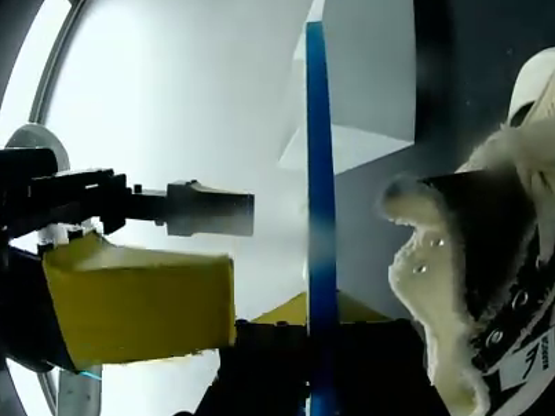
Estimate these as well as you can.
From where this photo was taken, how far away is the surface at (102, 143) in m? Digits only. 1.52
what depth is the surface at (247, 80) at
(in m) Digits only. 1.51
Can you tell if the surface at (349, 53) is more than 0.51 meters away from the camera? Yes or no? no
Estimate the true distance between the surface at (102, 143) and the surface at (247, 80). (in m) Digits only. 0.97
